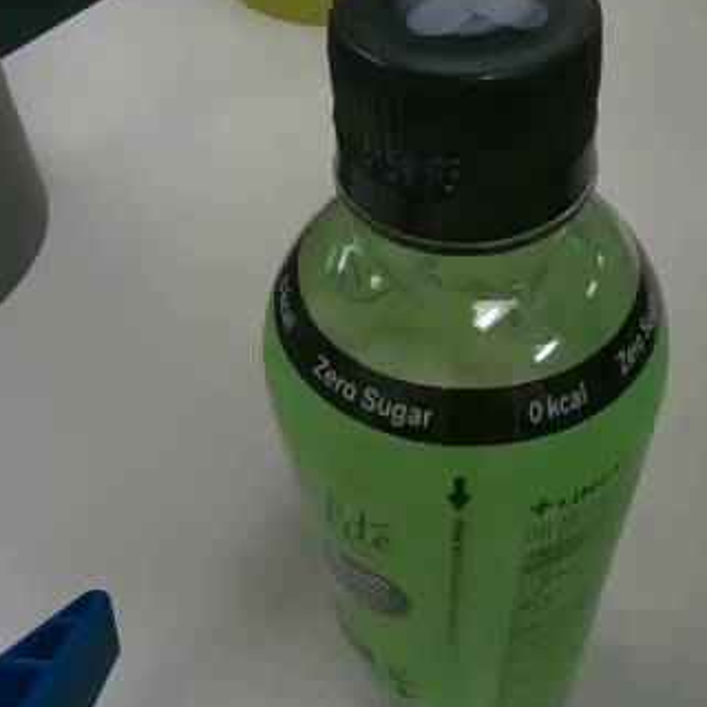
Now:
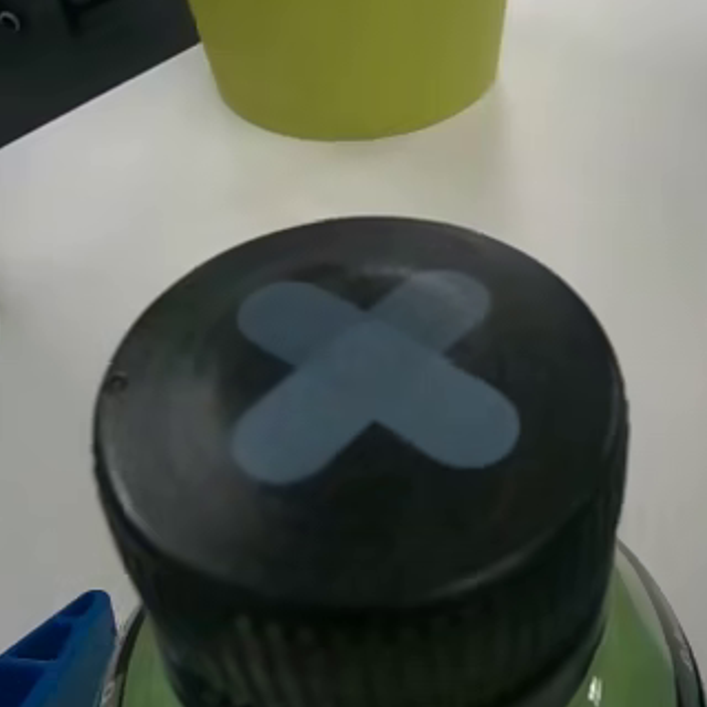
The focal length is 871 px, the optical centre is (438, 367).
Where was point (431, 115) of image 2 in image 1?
out of view
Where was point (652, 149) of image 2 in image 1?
[633, 24]
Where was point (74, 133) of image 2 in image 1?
[94, 27]
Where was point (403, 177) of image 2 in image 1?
hidden
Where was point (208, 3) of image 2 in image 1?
out of view
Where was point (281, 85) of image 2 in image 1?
out of view
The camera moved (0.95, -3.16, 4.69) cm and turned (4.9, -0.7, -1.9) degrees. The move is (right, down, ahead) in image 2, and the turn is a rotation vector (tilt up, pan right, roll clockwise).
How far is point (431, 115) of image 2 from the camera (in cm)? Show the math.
Match in image 1: out of view, so can't triangulate
Depth ≈ 44.2 cm
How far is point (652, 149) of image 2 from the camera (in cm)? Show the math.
Match in image 1: (633, 24)
Lens distortion: small
Corrected for the turn = (633, 24) rotated by (-4.9, 0.7, 1.9) degrees = (648, 113)
Parallax in y = 113 − 149 = -36 px
Pixels from centre = 113 − 367 = -254 px
Depth = (focal length × move down − pixels from centre × move ahead) ÷ parallax = (871 × (-3.16) − (-254) × 4.69) ÷ (-36) = (-2752.36 − (-1191.26)) ÷ (-36) = -1561.1 ÷ (-36) = 43.4 cm
